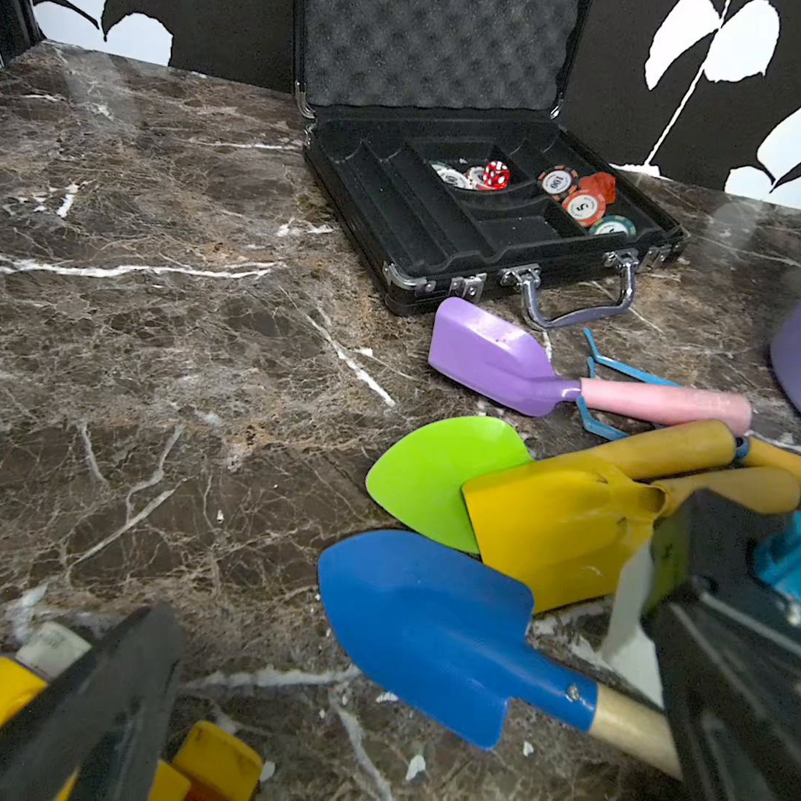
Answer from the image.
Going from the bottom of the image toward the top, which do you get to later: the yellow spade located at (560, 515) or the red die located at (496, 172)? Answer: The red die
With only the camera's flash lighting them and equally reflective surfaces, which should I tell someone will look brighter, the yellow spade located at (560, 515) or the red die located at (496, 172)? Answer: The yellow spade
In top-left-origin pixel coordinates, is the y of the red die located at (496, 172) minus the y of the green spade located at (452, 450) positive or negative? Answer: Negative
To put the yellow spade located at (560, 515) at the image centre by turning the camera, should the camera turn right or left? Answer: Right
If the gripper must avoid moving toward the red die located at (496, 172), should it shift left or right in the camera image? Answer: Left
Cutting a taut straight cable from the camera to each object, which object, the red die located at (496, 172) or the green spade located at (452, 450), gets the longer cable? Answer: The red die
